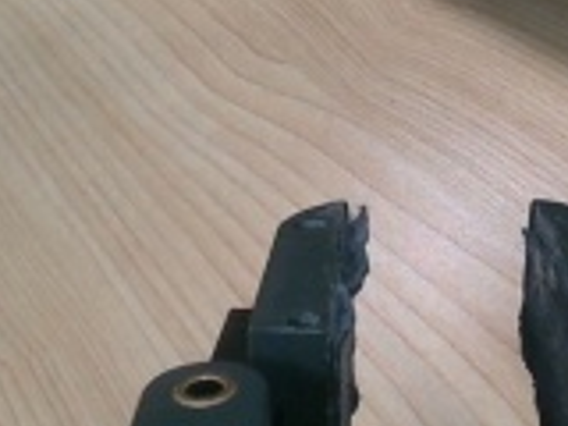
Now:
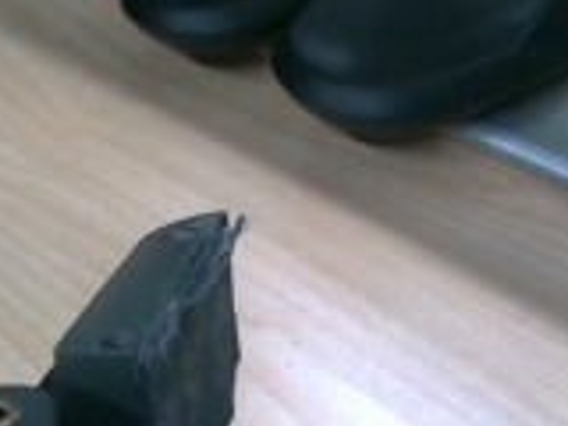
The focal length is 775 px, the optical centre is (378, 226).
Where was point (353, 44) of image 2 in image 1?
out of view
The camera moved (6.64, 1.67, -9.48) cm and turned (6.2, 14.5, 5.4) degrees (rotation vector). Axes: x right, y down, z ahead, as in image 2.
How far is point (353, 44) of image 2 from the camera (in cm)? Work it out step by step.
In image 1: out of view, so can't triangulate
Depth by eye ≈ 27.5 cm
